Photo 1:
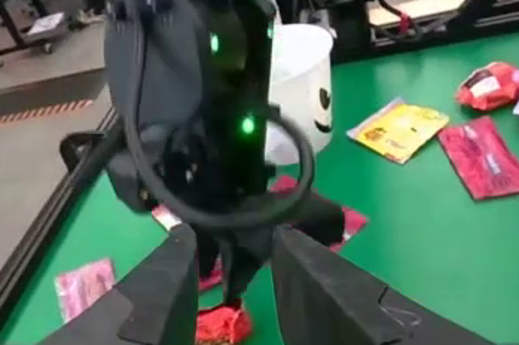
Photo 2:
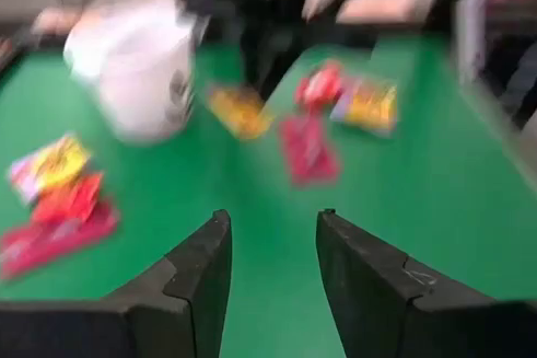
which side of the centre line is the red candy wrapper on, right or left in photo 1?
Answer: right
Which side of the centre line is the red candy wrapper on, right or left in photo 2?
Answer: left
